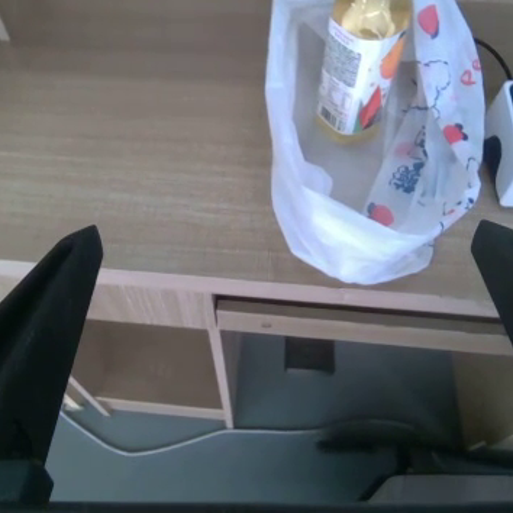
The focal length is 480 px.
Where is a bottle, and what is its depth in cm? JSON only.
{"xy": [371, 15], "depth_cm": 39.9}
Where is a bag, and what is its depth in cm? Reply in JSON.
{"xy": [371, 196], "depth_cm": 46.0}
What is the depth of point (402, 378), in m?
1.090
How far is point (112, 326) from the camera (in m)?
1.008
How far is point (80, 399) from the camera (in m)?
1.021
